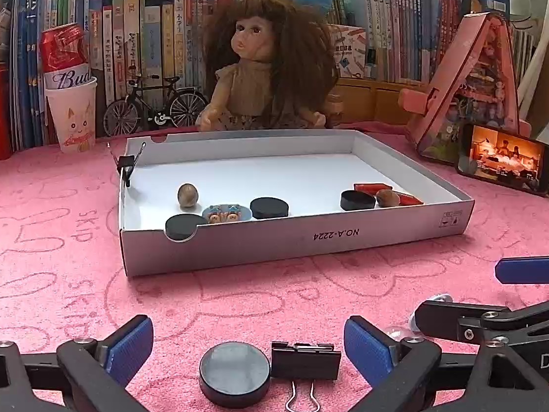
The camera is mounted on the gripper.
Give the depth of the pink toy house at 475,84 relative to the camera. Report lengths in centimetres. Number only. 44.3
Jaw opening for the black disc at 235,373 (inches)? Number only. 1.3
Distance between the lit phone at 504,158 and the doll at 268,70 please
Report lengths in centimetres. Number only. 36.9
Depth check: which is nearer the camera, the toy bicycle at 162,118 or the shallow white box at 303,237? shallow white box
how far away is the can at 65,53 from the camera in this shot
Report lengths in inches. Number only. 15.5
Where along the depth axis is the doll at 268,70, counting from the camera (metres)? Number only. 0.479
